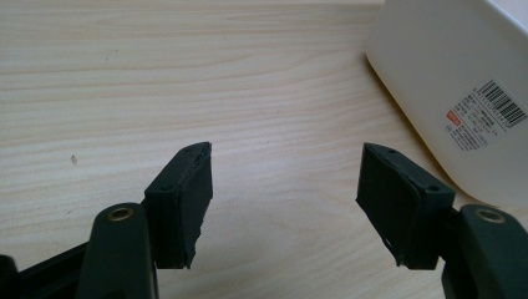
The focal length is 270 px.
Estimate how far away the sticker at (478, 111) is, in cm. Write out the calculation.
Real size ≈ 2.8 cm
Edges: (468, 95), (497, 139)
Size in pixels = √((497 - 468)² + (139 - 95)²) = 53 px
Depth = focal length × real size / size in pixels = 270 × 2.8 / 53 = 14.3 cm
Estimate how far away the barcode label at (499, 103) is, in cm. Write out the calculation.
Real size ≈ 2.4 cm
Edges: (483, 87), (519, 123)
Size in pixels = √((519 - 483)² + (123 - 87)²) = 51 px
Depth = focal length × real size / size in pixels = 270 × 2.4 / 51 = 12.7 cm
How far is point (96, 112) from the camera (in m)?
0.159
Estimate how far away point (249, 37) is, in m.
0.223
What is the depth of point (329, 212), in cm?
15.2
